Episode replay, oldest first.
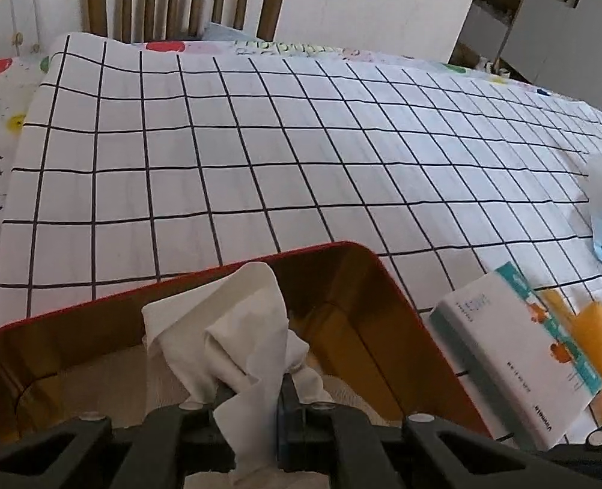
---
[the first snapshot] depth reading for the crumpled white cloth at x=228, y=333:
13.4 centimetres
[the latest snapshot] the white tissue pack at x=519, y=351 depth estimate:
24.9 centimetres
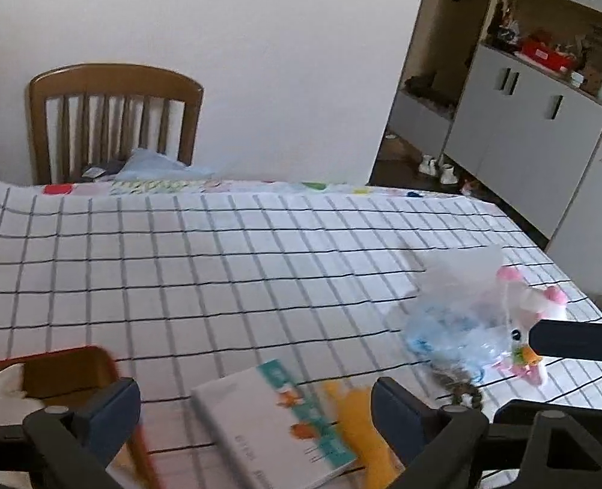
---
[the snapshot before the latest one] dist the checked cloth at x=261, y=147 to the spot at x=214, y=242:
10.9 centimetres
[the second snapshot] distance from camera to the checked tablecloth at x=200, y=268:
49.4 centimetres
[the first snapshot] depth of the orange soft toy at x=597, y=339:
26.7 centimetres
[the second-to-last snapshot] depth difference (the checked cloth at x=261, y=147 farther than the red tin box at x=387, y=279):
14.6 centimetres
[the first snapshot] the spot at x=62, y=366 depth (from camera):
18.1 centimetres
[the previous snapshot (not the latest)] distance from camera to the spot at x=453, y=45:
140.6 centimetres
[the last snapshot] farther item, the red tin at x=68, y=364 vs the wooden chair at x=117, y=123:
the wooden chair
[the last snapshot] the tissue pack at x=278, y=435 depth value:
31.9 centimetres
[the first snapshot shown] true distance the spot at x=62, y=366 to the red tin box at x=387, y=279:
15.8 centimetres
